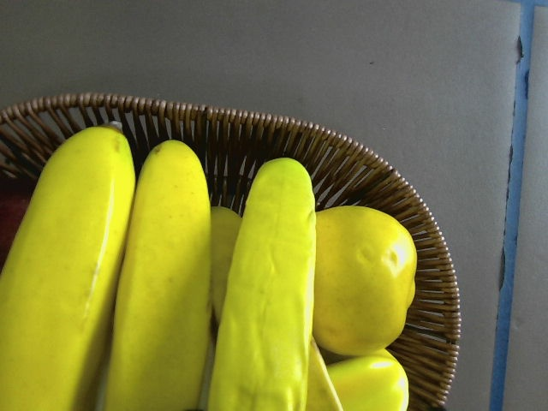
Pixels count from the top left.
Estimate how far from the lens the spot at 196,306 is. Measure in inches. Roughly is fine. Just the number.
6

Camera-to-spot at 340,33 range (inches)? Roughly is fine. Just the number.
10

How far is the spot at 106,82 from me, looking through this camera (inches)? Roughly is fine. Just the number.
10

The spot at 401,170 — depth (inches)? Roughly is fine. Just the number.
10

